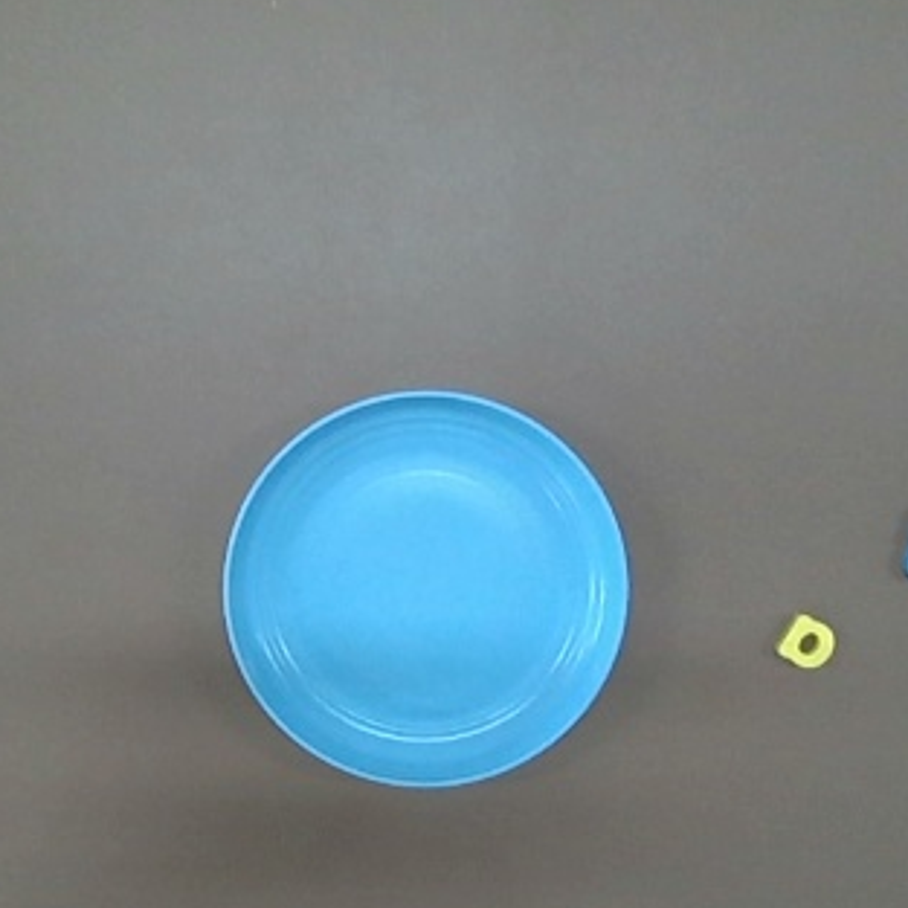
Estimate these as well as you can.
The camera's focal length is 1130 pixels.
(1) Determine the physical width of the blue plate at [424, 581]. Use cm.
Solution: 19.6 cm
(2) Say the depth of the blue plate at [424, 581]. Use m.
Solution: 0.568 m
